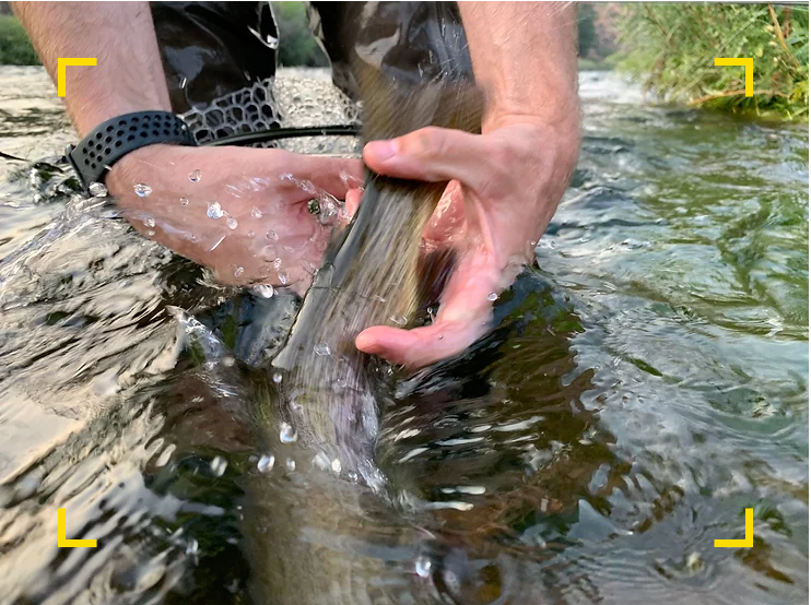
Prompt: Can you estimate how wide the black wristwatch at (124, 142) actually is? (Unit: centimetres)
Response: 2.3 centimetres.

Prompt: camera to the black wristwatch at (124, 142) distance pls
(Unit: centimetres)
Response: 55.2 centimetres.

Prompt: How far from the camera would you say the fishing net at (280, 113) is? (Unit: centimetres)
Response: 96.0 centimetres.

